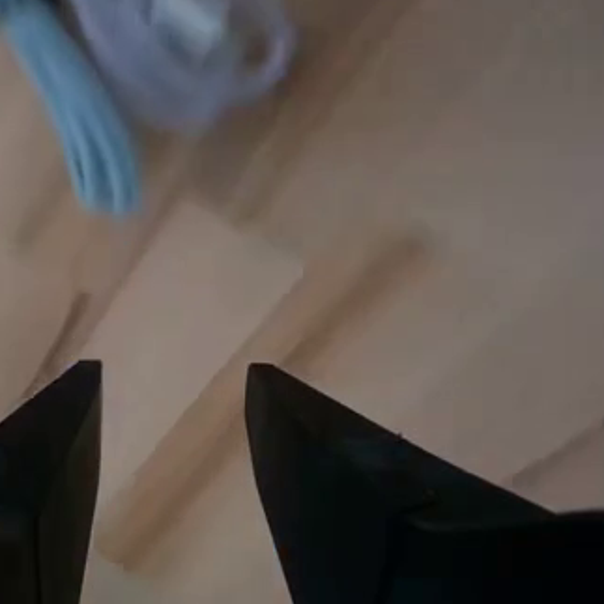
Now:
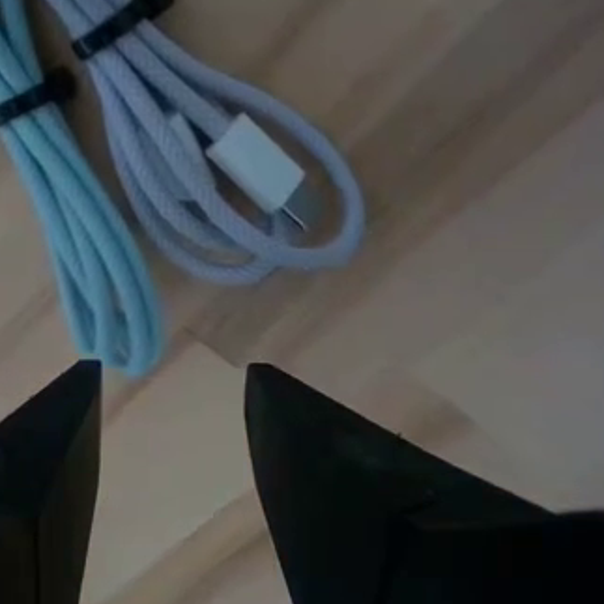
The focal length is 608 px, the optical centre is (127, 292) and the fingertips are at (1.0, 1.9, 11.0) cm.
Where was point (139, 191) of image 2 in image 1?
[108, 53]
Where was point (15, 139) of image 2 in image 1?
[16, 33]
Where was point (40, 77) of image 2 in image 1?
out of view
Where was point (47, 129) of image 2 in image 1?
[38, 18]
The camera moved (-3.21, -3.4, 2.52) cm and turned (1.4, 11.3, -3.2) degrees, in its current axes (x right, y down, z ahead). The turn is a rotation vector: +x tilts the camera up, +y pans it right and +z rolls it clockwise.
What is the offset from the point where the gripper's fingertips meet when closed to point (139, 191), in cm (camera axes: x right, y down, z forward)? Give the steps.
In image 1: (108, 53)
Lens distortion: small
Without the rotation = (108, 53) rotated by (-1.4, -11.3, 3.2) degrees = (0, 60)
Shift in x = 0 - 139 = -139 px
Pixels from centre = 0 - 127 = -127 px
Depth = (focal length × move right - pixels from centre × move ahead) / shift = (608 × (-3.21) - (-127) × 2.52) / (-139) = (-1951.68 - (-320.04)) / (-139) = -1631.64 / (-139) = 11.7 cm
Right of the camera = (x - centre x) × depth / focal length = (139 - 127) × 11.7 / 608 = 0.2 cm
Down from the camera = (y - centre y) × depth / focal length = (191 - 292) × 11.7 / 608 = -1.9 cm
Offset = (right, down, depth) - fingertips = (0.2, -1.9, 11.7) - (1.0, 1.9, 11.0) = (-0.8, -3.8, 0.7) cm
Would closing now pinch that exact spot? no
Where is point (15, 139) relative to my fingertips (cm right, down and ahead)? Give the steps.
In image 1: (16, 33)
Lens distortion: small
Without the rotation = (16, 33) rotated by (-1.4, -11.3, 3.2) degrees = (-97, 27)
Shift in x = -97 - 15 = -112 px
Pixels from centre = -97 - 127 = -224 px
Depth = (focal length × move right - pixels from centre × move ahead) / shift = (608 × (-3.21) - (-224) × 2.52) / (-112) = (-1951.68 - (-564.48)) / (-112) = -1387.2 / (-112) = 12.4 cm
Right of the camera = (x - centre x) × depth / focal length = (15 - 127) × 12.4 / 608 = -2.3 cm
Down from the camera = (y - centre y) × depth / focal length = (139 - 292) × 12.4 / 608 = -3.1 cm
Offset = (right, down, depth) - fingertips = (-2.3, -3.1, 12.4) - (1.0, 1.9, 11.0) = (-3.3, -5.0, 1.4) cm
Would closing now pinch that exact spot? no
